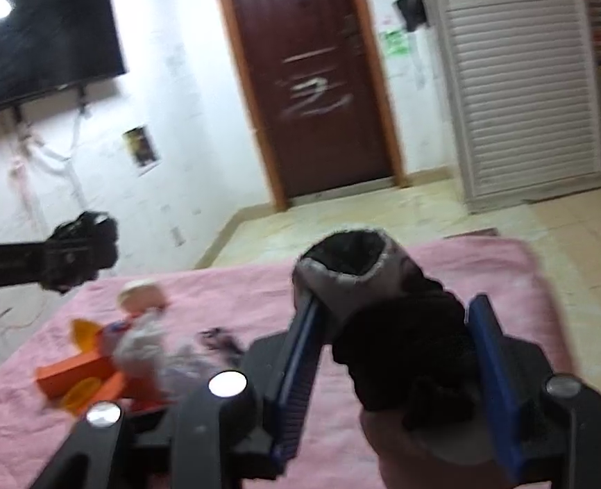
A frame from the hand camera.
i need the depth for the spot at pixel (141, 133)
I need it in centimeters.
201.2 cm

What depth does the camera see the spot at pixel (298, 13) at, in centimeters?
242.6 cm

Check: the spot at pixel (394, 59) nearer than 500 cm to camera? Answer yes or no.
Yes

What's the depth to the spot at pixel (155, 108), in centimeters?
214.5 cm

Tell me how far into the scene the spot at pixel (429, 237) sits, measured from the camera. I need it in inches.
79.0 in

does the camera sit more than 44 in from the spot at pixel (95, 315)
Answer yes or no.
No

